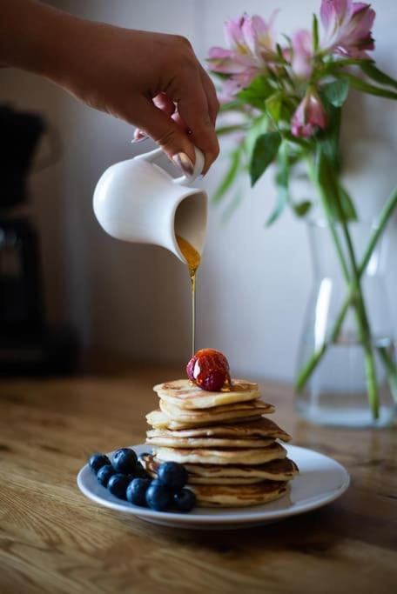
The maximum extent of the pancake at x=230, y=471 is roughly 10.4 cm.
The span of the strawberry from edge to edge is 2.9 cm.
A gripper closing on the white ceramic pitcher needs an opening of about 7.0 cm.
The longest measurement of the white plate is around 17.8 cm.
